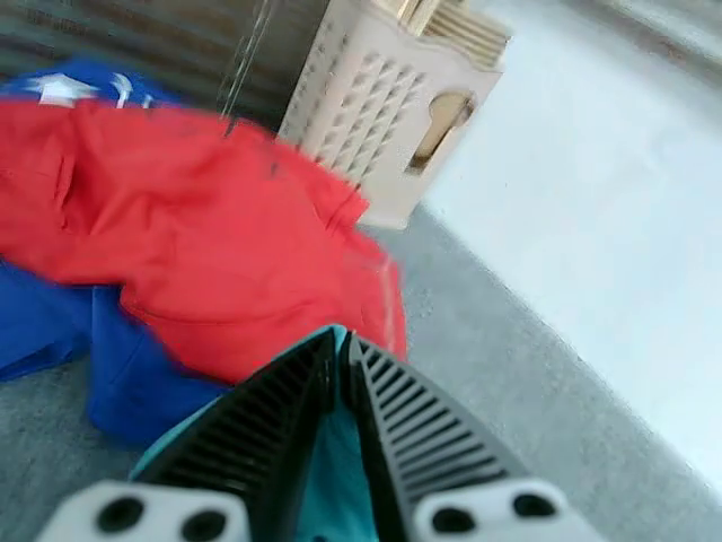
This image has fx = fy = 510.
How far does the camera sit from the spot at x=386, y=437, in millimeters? Close to 92 mm.
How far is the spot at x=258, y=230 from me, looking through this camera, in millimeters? Maybe 286 mm.
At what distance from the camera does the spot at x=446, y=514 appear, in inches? Roughly 2.9 in from the viewpoint.
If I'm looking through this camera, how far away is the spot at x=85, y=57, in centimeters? The spot at x=85, y=57 sits about 38.9 cm away.
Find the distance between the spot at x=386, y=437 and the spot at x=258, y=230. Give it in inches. The distance is about 8.2 in.
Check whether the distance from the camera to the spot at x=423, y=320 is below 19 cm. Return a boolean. false
